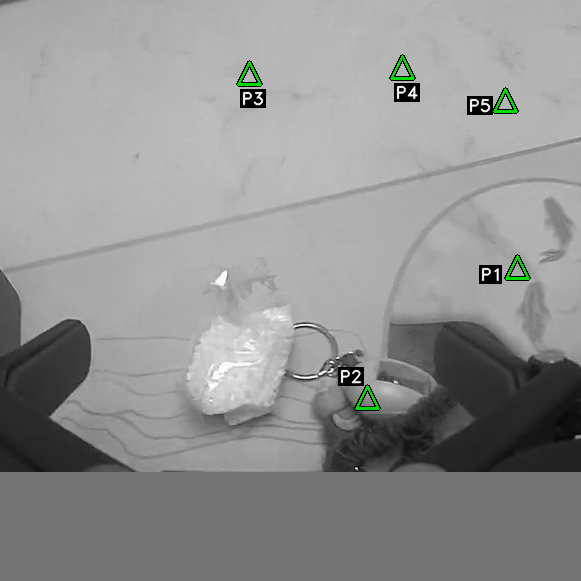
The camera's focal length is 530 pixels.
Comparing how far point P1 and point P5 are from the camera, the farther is point P5.
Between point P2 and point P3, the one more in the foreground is point P2.
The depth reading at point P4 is 368 mm.
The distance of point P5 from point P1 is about 146 mm.
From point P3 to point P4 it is 112 mm.
